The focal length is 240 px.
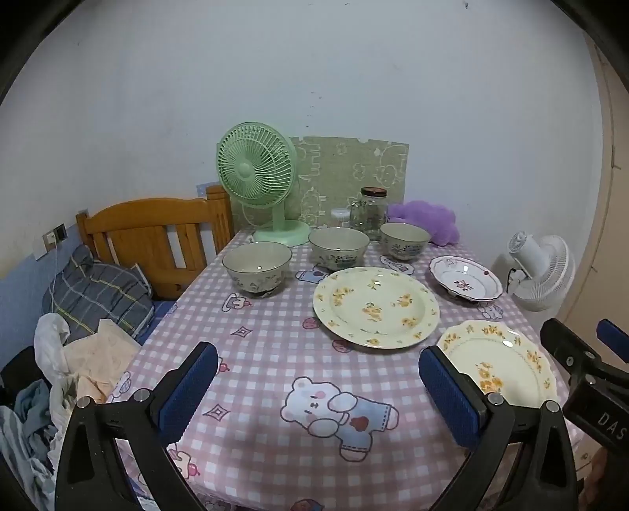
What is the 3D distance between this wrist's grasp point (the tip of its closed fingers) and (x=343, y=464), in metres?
0.17

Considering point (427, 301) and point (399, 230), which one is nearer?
point (427, 301)

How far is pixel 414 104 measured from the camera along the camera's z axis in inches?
21.04

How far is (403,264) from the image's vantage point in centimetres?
54.4

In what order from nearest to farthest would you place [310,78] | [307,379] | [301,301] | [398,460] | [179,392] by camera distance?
[179,392] → [398,460] → [307,379] → [301,301] → [310,78]

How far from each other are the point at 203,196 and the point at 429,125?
759 millimetres

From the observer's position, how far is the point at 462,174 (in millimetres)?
623

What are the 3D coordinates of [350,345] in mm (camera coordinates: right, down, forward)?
(48, 102, 335)

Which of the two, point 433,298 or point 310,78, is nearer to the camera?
point 433,298

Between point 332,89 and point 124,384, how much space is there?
0.81 metres

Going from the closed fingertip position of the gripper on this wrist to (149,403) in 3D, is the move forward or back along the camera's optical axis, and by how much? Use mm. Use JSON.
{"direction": "back", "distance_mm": 71}

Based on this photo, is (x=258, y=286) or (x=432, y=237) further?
(x=432, y=237)

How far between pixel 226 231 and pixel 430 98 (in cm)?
78.0

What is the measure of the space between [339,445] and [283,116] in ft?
2.48

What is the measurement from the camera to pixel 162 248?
0.83 m

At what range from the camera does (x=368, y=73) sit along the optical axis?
50.0 cm

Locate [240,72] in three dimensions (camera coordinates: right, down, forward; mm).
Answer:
(-232, -608, 510)

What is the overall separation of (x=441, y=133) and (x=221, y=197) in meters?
0.71

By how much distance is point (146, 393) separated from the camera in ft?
0.21

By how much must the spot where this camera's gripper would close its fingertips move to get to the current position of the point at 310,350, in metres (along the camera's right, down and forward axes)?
(-0.009, 0.072, 0.197)

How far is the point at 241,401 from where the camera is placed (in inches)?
9.92

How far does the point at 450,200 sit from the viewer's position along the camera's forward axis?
2.206ft

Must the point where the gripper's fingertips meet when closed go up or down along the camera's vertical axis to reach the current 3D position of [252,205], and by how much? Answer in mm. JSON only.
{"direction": "up", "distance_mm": 206}

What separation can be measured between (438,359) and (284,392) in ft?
0.74

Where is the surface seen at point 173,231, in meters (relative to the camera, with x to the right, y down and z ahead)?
(-0.550, -0.166, 0.797)

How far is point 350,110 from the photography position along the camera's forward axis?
571 mm

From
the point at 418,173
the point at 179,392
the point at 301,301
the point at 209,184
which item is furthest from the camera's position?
the point at 209,184
